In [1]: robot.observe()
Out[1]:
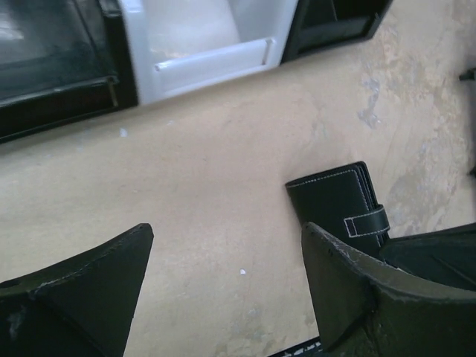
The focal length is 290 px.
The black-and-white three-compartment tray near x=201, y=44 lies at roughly 243 millimeters from the camera.
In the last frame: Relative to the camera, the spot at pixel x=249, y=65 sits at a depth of 229 millimeters.
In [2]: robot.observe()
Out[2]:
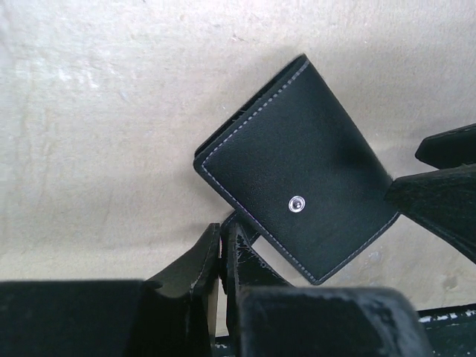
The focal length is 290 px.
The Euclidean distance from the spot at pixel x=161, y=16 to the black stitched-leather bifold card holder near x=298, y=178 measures 99 millimeters.
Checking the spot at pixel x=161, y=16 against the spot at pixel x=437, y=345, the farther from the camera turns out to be the spot at pixel x=437, y=345.
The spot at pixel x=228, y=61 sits 143 millimeters from the camera.
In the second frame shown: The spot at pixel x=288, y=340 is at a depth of 29 millimeters.
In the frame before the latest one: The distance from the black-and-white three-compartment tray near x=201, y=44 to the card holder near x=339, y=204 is 182 millimeters.
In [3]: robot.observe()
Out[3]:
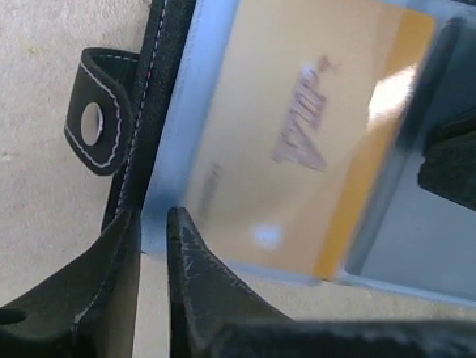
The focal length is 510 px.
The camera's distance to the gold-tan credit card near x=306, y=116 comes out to 149 millimeters.
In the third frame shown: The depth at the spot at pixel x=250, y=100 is 145 millimeters.
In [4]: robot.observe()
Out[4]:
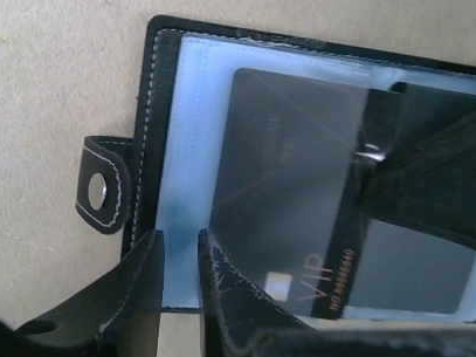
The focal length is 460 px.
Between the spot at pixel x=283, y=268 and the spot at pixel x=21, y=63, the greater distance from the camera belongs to the spot at pixel x=283, y=268.
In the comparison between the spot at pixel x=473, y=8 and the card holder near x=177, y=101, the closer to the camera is the card holder near x=177, y=101.
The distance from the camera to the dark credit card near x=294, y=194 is 161 millimeters.
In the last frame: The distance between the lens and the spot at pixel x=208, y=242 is 128 millimeters.
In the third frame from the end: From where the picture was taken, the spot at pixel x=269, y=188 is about 143 millimeters away.
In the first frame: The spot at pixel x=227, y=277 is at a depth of 271 millimeters.
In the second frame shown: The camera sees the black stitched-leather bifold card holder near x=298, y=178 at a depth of 144 millimeters.
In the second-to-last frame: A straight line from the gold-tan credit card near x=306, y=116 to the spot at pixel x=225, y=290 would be 76 millimeters long.
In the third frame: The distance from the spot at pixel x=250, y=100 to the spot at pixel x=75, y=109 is 49 millimeters.
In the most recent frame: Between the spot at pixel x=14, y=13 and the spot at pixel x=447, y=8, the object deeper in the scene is the spot at pixel x=447, y=8.
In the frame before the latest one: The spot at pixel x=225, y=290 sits 87 millimeters from the camera.
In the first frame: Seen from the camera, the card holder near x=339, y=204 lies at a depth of 256 millimeters.
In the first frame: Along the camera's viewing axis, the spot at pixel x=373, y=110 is 342 millimeters out.
